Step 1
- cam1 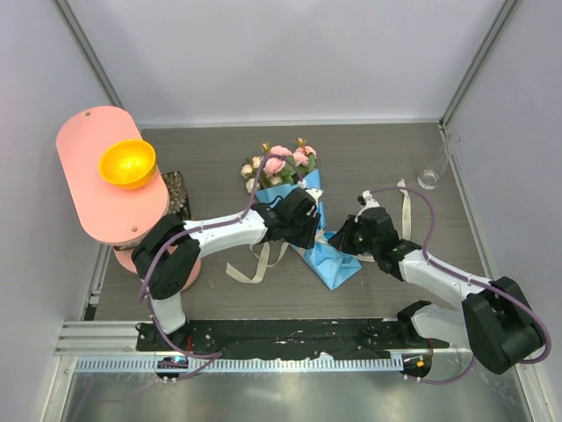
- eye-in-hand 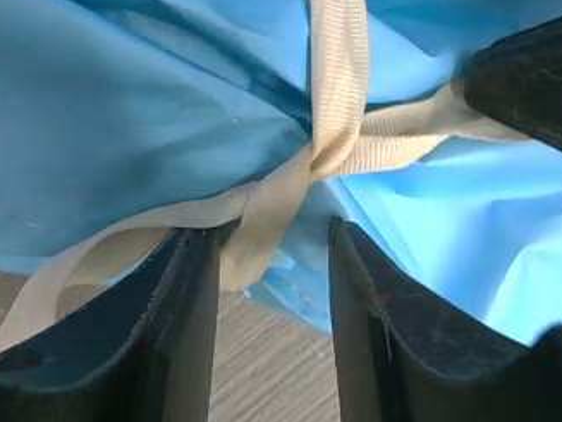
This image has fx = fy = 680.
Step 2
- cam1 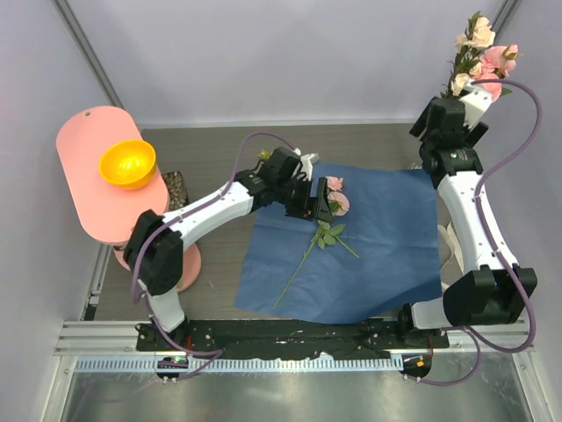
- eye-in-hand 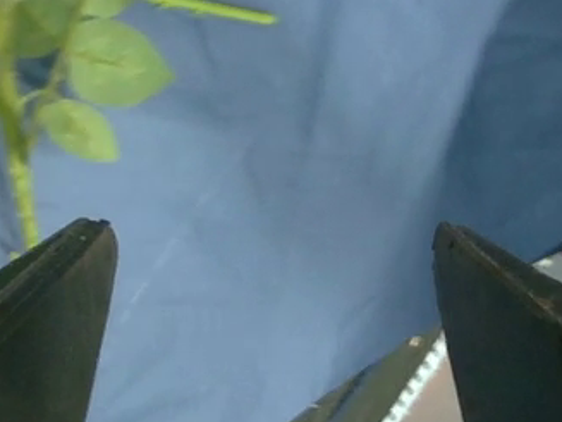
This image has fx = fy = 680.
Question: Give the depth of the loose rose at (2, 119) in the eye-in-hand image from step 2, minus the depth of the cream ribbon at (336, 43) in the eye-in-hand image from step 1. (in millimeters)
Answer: 103

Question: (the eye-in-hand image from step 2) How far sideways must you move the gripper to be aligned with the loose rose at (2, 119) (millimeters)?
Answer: left 95

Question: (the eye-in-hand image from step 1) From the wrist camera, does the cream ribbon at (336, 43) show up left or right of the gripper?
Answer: right

